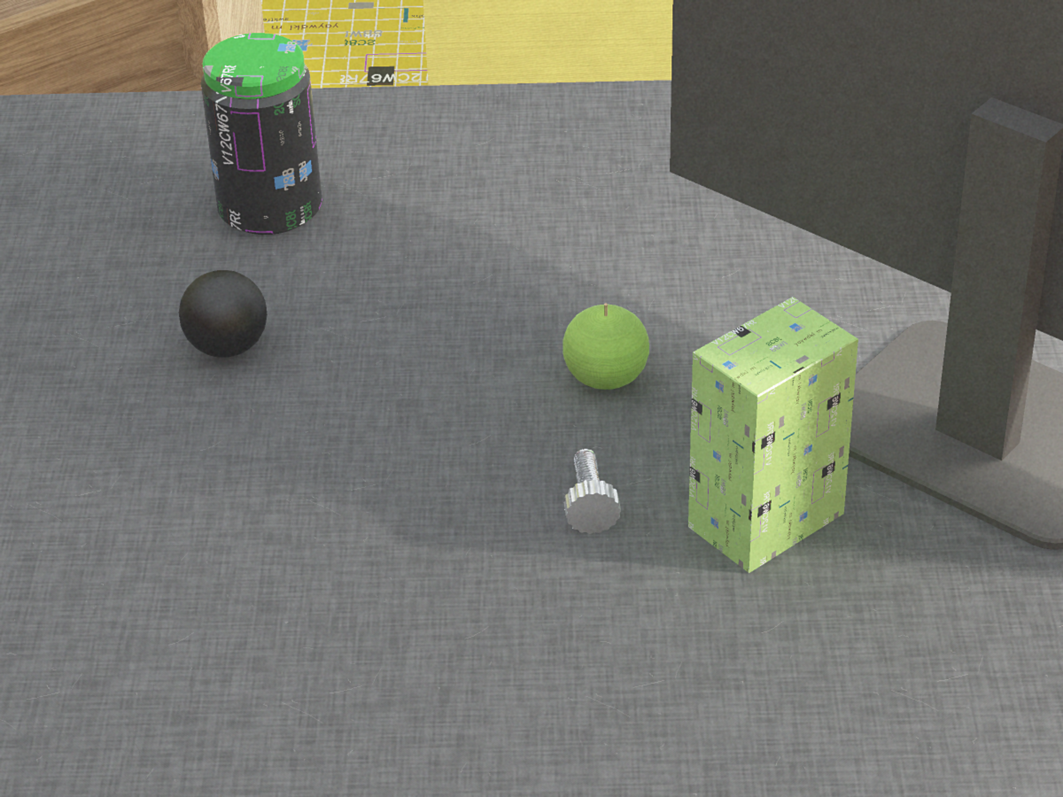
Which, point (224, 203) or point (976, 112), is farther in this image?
point (224, 203)

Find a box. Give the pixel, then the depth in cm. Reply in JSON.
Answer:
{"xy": [771, 432], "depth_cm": 152.8}

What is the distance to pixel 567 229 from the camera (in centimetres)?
191.2

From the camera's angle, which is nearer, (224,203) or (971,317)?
(971,317)

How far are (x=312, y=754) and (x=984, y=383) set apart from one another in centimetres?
53.7

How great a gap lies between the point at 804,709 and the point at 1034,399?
35.2cm

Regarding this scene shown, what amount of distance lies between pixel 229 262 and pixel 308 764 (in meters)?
0.546

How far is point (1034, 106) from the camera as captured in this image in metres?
1.519

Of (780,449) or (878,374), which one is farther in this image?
(878,374)

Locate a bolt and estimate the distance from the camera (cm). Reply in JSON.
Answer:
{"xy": [591, 498], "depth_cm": 161.0}

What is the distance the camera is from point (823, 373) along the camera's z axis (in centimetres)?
153.3

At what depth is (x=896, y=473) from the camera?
1662 mm

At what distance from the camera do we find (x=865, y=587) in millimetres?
1584

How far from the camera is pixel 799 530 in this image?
63.48 inches

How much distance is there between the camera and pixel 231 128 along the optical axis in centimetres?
184.8

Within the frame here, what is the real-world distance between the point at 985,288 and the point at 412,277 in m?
0.489

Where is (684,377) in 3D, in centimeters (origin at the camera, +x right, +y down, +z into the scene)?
(11.5, -1.6, 176.2)

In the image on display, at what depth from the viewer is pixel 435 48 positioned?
10.799 ft

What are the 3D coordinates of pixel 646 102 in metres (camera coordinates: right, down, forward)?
(0.101, -0.261, 2.058)
